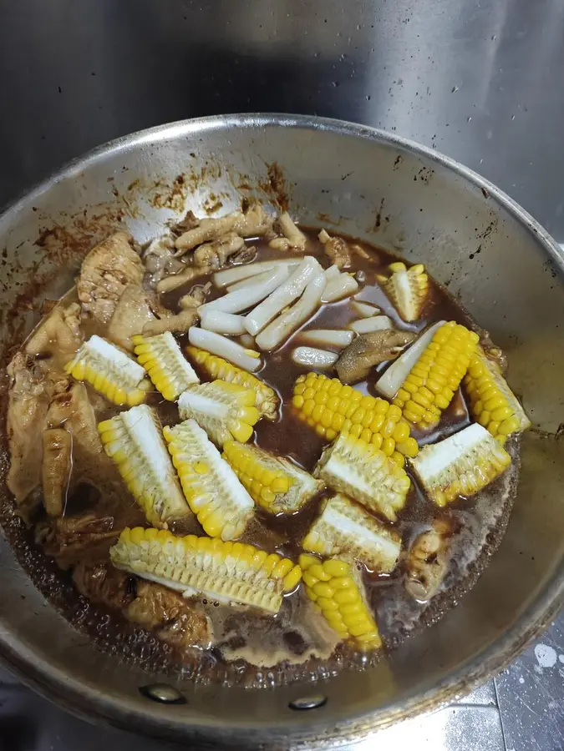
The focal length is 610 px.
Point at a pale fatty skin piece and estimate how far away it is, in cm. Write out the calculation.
Pixel: (109, 274)
Endpoints: (90, 313), (128, 234)
Size in pixels = sqrt((128 - 90)^2 + (313 - 234)^2) = 88 px
Real size: about 5.5 cm
Depth = focal length * real size / size in pixels = 610 * 5.5 / 88 = 38.1 cm
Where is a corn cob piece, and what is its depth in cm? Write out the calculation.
Pixel: (206, 567)
Endpoints: (113, 546), (297, 585)
Size in pixels = sqrt((297 - 113)^2 + (585 - 546)^2) = 188 px
Real size: about 8.5 cm
Depth = focal length * real size / size in pixels = 610 * 8.5 / 188 = 27.6 cm
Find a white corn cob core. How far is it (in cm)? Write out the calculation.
Pixel: (353, 535)
Endpoints: (317, 520), (398, 554)
Size in pixels = sqrt((398 - 317)^2 + (554 - 520)^2) = 88 px
Real size: about 4.2 cm
Depth = focal length * real size / size in pixels = 610 * 4.2 / 88 = 29.1 cm
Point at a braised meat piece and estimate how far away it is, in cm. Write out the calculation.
Pixel: (28, 419)
Endpoints: (20, 502), (35, 360)
Size in pixels = sqrt((35 - 20)^2 + (502 - 360)^2) = 143 px
Real size: about 7.9 cm
Depth = focal length * real size / size in pixels = 610 * 7.9 / 143 = 33.7 cm
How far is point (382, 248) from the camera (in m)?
0.416
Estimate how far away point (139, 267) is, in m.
0.398
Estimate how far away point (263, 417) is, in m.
0.332
